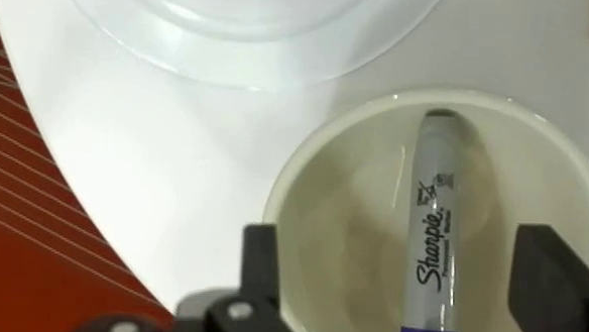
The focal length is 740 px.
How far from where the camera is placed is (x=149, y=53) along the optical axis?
1.025 feet

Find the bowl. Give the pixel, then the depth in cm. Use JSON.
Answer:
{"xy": [516, 163], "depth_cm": 30.3}

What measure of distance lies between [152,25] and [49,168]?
34.9cm

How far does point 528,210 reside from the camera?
1.016 ft

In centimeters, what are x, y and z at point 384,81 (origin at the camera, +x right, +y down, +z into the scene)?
(3.8, -3.6, 31.6)

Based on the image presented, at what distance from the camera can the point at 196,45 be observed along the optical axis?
0.311 metres

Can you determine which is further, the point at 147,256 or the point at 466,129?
the point at 147,256

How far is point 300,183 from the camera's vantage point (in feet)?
0.924

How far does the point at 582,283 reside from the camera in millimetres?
138

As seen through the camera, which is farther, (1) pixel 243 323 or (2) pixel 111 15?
(2) pixel 111 15

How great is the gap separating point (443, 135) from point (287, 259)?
0.081 m

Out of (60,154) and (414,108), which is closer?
(414,108)

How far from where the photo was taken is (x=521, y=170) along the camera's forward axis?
302 mm

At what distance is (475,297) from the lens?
1.062 feet

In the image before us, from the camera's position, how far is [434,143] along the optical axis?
30.6 centimetres

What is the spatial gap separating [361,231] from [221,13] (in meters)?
0.113

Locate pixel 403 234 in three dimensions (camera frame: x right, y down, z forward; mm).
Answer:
(49, 31, 334)

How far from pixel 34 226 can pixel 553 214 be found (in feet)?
1.554
